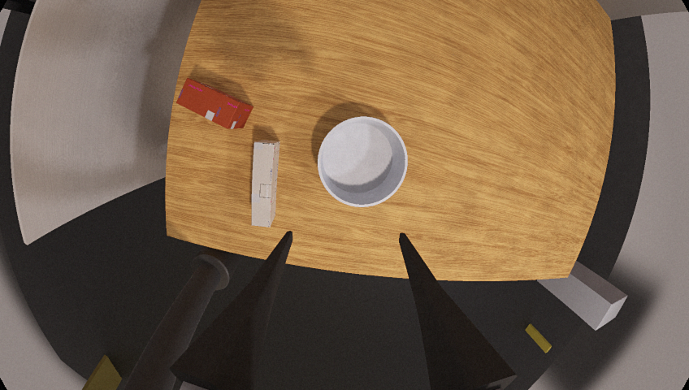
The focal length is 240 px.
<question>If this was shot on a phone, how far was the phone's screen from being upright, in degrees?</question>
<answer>Approximately 73°.</answer>
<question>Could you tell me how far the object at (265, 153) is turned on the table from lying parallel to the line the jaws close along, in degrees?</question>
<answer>Approximately 84°.</answer>
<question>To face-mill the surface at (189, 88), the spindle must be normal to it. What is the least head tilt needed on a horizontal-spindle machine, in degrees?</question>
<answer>Approximately 90°.</answer>
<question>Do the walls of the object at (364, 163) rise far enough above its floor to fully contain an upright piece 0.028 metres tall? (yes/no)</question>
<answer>Yes.</answer>
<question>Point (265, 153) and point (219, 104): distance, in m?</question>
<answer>Approximately 0.100 metres.</answer>
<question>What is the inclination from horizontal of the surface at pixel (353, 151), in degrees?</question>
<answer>Approximately 0°.</answer>
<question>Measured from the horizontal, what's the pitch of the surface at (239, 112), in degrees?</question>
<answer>Approximately 89°.</answer>
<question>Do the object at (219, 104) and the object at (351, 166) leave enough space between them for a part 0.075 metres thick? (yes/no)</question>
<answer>Yes.</answer>
